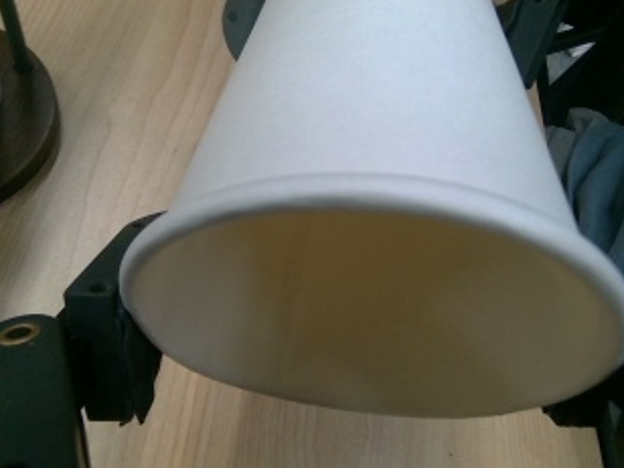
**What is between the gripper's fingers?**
A white paper cup

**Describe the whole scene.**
A white paper cup is held between dark gripper fingers, with its open rim facing the camera. Below it is a light wood-grain surface. A dark round base is at the upper left, and some blue-grey fabric is at the right edge.

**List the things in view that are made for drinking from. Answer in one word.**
Cup

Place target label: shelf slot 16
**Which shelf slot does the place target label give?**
The label gives shelf slot 16.

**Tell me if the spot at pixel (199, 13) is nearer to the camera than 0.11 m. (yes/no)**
No

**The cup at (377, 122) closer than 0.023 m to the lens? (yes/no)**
No

